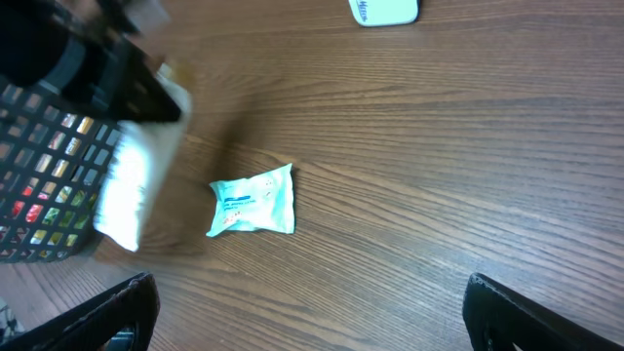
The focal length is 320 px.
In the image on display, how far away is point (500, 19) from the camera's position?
36.0cm

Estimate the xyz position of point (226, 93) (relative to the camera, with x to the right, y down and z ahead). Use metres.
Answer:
(-0.141, -0.139, 0.540)

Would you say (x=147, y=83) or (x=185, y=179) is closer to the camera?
(x=147, y=83)

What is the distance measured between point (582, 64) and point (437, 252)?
231 millimetres

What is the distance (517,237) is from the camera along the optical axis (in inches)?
11.07

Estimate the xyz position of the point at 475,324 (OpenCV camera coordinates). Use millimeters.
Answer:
(47, 43, 89)

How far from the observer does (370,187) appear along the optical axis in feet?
1.188

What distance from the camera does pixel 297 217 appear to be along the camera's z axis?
1.285ft

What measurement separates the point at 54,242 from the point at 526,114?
0.675 meters

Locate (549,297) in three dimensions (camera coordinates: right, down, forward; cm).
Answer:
(19.8, 10.2, 25.7)

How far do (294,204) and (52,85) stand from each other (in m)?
0.264

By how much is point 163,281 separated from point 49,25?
34.6 cm

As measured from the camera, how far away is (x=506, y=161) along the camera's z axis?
1.005 feet

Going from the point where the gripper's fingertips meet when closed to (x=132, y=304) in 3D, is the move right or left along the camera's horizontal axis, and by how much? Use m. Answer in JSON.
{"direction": "left", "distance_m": 0.046}

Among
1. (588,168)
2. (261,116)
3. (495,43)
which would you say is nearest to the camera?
(588,168)

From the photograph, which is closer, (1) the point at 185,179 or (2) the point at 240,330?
(2) the point at 240,330

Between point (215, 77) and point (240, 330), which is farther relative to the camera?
point (215, 77)

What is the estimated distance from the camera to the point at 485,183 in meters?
0.309

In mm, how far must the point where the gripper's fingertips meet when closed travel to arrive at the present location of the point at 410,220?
257

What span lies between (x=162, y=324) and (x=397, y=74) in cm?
45.8

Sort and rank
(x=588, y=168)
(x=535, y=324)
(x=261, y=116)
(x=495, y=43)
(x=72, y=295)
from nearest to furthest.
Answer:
(x=535, y=324), (x=588, y=168), (x=495, y=43), (x=261, y=116), (x=72, y=295)

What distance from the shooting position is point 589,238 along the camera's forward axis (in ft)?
0.848

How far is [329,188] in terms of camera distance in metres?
0.386

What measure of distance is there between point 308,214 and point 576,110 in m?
0.290

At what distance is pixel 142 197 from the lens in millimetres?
332

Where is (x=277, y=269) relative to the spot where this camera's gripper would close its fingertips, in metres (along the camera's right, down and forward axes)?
(-0.038, 0.080, 0.285)

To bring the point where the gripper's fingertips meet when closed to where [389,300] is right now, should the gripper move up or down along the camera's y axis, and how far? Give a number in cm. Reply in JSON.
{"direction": "down", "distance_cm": 9.0}
